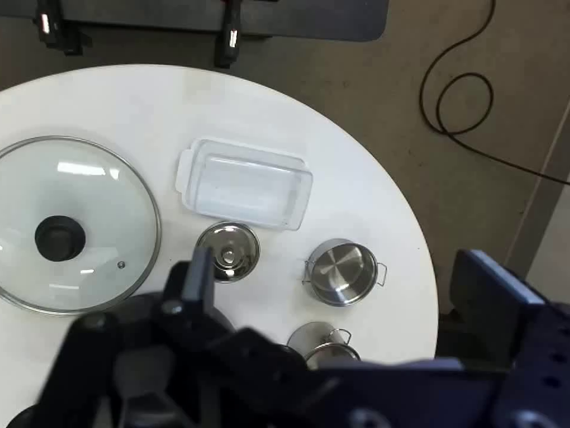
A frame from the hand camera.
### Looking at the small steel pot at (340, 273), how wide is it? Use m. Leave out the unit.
0.095

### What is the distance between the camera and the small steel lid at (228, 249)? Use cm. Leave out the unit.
59.1

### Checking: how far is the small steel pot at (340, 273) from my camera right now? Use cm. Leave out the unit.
58.2

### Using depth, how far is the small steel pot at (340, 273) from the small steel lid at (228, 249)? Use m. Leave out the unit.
0.153

